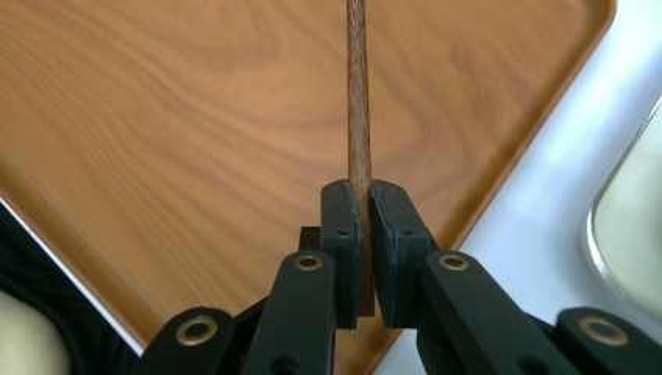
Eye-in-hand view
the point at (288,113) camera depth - 16.8 cm.
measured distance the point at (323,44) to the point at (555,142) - 12.2 cm.
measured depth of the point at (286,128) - 16.6 cm.
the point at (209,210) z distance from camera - 15.8 cm.
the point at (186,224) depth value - 15.7 cm.
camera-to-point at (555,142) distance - 15.4 cm.
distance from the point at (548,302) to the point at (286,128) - 13.6 cm.
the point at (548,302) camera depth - 13.5 cm.
